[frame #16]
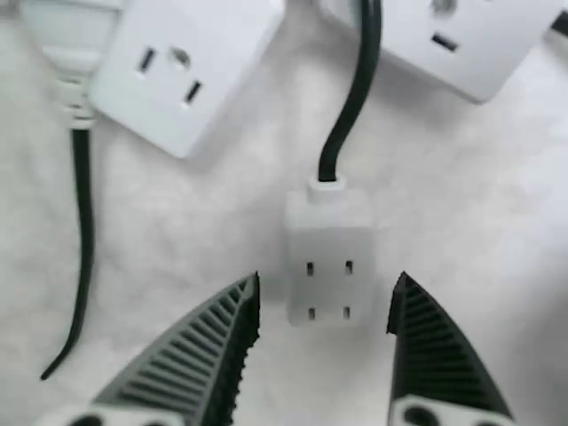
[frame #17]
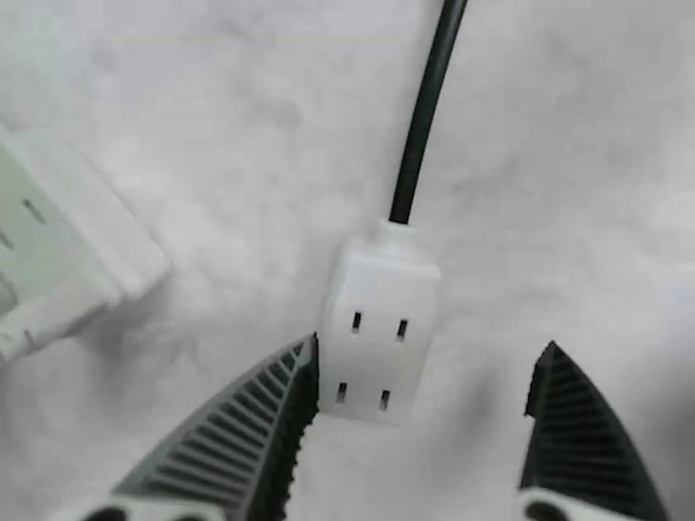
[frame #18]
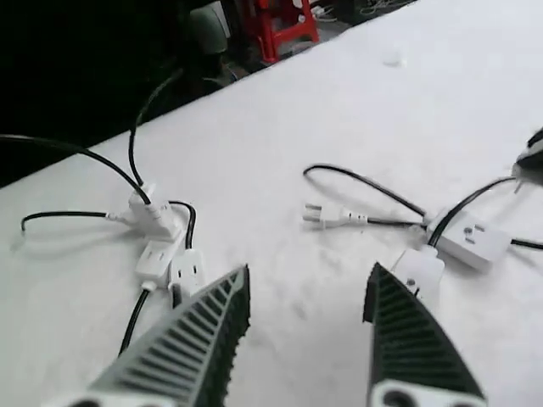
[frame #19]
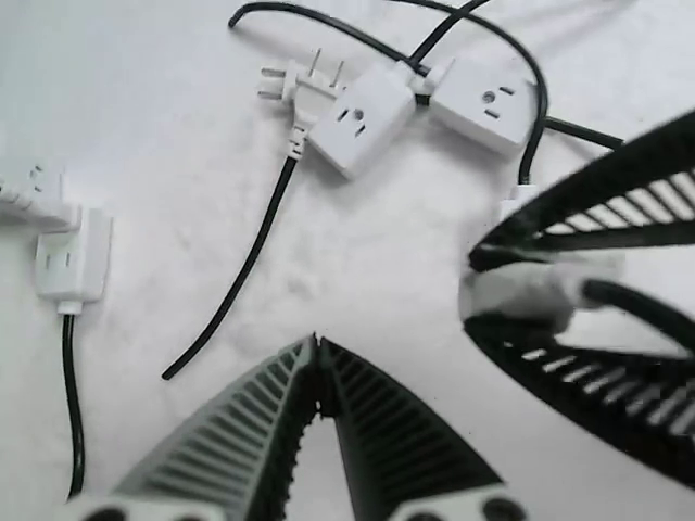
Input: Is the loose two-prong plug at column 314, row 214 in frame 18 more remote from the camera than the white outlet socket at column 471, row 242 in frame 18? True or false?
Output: true
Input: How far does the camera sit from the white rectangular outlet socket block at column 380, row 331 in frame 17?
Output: around 123 millimetres
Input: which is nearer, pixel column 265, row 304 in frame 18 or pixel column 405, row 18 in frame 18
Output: pixel column 265, row 304 in frame 18
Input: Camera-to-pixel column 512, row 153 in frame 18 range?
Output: around 305 millimetres
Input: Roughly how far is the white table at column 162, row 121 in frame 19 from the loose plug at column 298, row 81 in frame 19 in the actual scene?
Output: around 80 millimetres
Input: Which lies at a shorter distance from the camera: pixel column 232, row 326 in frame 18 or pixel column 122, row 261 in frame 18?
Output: pixel column 232, row 326 in frame 18
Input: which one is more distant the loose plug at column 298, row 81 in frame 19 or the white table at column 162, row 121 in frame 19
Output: the white table
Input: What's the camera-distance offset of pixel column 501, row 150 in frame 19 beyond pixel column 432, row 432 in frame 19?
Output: around 123 millimetres
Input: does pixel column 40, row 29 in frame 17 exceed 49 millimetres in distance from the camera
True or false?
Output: true
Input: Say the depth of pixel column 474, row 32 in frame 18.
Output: around 409 millimetres
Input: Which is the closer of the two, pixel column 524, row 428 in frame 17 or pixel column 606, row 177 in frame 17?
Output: pixel column 606, row 177 in frame 17
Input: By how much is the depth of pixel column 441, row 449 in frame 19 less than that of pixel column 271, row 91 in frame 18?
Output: 323 millimetres
